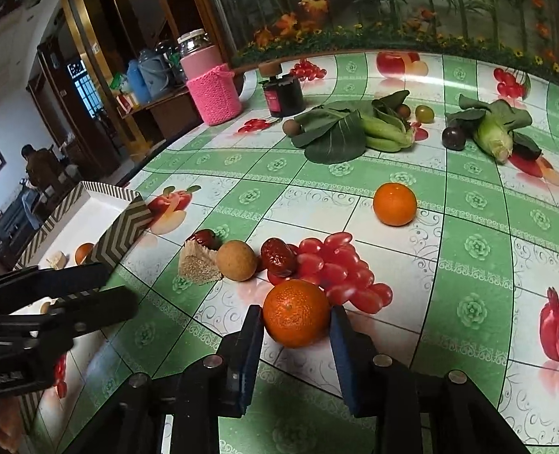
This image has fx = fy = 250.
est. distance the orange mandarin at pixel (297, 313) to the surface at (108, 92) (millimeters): 2348
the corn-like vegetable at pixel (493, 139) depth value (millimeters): 174
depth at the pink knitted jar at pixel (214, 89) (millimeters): 378
